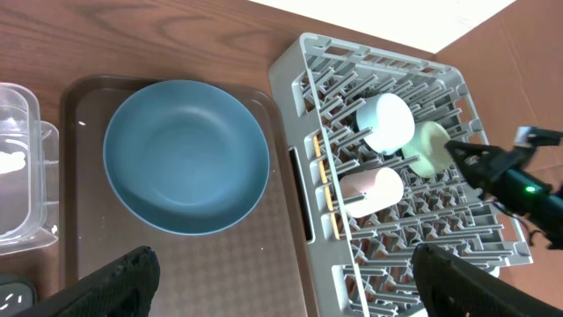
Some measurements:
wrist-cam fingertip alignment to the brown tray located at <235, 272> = Left 3 in and down 9 in
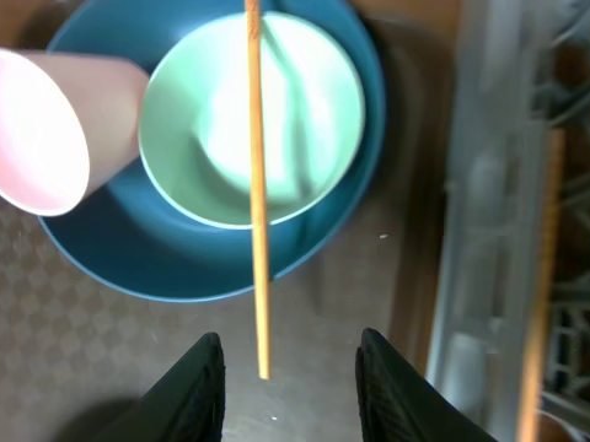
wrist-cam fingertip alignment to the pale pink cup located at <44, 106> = Left 4 in and up 2 in
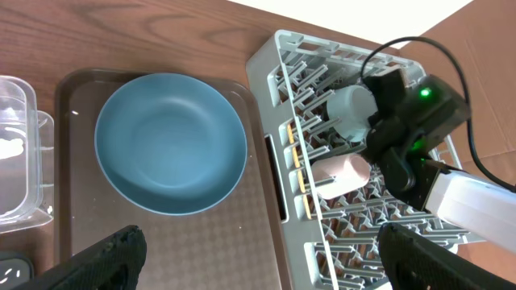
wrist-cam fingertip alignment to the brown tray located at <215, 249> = Left 3 in and down 9 in
